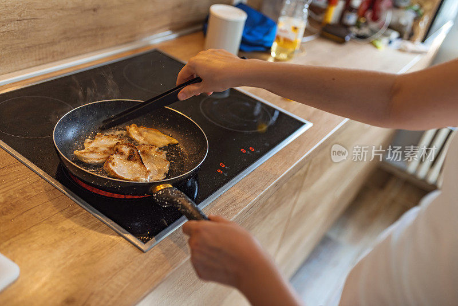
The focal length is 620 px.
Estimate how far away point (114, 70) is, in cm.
124.7
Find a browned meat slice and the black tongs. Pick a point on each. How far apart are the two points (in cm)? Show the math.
Browned meat slice: pixel (149, 136), depth: about 105.5 cm
Black tongs: pixel (149, 105), depth: about 99.9 cm
Gap in the image plane: about 4.8 cm
Depth gap = 105.5 - 99.9 = 5.6 cm
Total distance = sqrt(gap in the image plane^2 + depth gap^2) = sqrt(4.8^2 + 5.6^2) = 7.4 cm
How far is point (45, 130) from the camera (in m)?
1.04
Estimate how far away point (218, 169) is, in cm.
104.7
